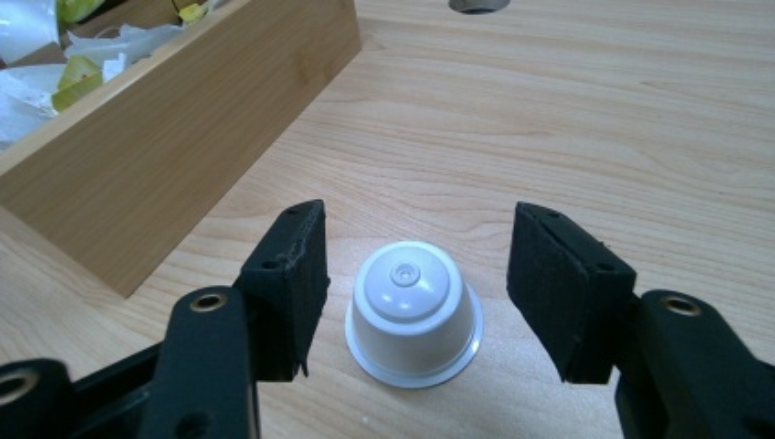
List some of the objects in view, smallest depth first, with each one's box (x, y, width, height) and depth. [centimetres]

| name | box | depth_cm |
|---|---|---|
| white cup | [345, 241, 138, 147] | 12.7 |
| wooden box | [0, 0, 360, 296] | 16.3 |
| white plastic wrapper | [64, 26, 119, 40] | 18.3 |

